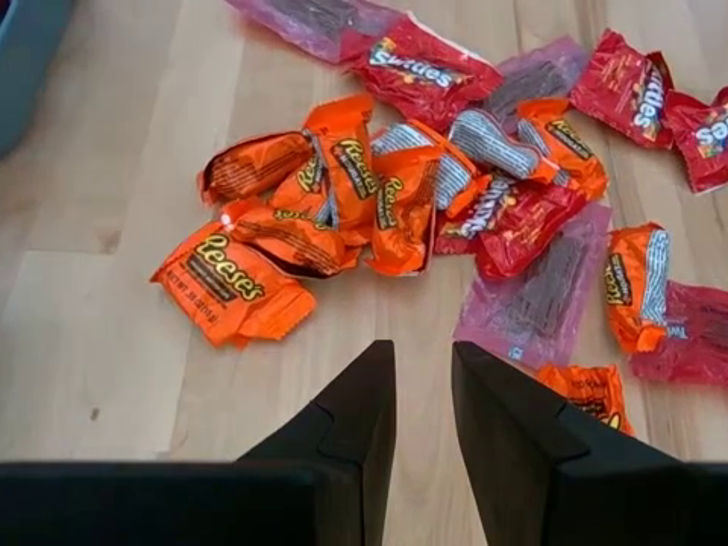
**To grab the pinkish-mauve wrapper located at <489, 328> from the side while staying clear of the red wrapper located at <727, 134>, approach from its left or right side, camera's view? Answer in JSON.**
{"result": "left"}

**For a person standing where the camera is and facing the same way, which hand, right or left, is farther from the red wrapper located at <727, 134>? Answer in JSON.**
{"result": "left"}

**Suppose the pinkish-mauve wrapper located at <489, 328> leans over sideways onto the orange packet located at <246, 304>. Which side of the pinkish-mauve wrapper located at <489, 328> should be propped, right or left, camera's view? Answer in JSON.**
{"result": "left"}

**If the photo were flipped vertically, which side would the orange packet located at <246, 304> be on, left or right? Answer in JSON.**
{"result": "left"}

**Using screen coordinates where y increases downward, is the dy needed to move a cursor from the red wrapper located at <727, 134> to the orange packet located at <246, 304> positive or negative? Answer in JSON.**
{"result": "positive"}

